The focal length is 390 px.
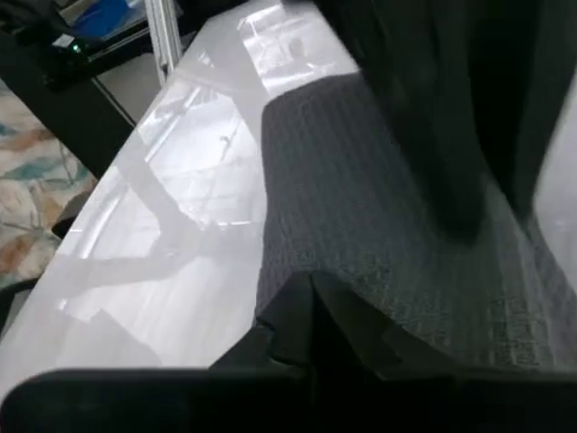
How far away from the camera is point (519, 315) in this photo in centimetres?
10.0

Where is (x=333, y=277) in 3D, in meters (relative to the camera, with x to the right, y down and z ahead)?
(0.011, 0.016, 0.101)

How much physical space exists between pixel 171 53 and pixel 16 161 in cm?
177.6

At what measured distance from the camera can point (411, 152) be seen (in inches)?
4.00

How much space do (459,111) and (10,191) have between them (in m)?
2.08

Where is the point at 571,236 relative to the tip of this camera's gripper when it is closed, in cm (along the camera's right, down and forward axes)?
(8.1, -1.3, 1.3)

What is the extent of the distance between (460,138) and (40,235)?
2107 mm

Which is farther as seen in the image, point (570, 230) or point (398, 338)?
point (570, 230)

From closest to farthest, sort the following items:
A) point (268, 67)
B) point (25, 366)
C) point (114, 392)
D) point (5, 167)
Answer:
point (114, 392)
point (25, 366)
point (268, 67)
point (5, 167)

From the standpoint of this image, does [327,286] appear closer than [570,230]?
Yes

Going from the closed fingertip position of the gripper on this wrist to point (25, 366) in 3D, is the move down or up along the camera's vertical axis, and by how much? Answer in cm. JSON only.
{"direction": "down", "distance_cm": 4.9}

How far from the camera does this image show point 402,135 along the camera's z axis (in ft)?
0.33

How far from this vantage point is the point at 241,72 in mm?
278

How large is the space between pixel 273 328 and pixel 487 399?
0.131 feet

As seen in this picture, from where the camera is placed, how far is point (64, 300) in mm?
190

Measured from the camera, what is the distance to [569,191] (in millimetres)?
130

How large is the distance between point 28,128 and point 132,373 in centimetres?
212.0

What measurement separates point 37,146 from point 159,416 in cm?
212.0

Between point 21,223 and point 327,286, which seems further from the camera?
point 21,223

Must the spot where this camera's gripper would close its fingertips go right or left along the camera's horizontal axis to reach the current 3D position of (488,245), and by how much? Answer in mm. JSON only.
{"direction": "right", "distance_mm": 48}

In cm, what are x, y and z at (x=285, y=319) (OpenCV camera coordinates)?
(-0.1, 1.9, 7.3)

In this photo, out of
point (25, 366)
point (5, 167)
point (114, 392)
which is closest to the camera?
point (114, 392)

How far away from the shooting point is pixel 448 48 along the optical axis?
84mm

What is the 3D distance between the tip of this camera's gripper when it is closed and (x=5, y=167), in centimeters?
204.2

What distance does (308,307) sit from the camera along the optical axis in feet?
0.26

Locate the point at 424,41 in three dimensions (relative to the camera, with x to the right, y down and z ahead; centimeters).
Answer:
(2.9, -3.7, 8.3)

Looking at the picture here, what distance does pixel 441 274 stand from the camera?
10.6cm
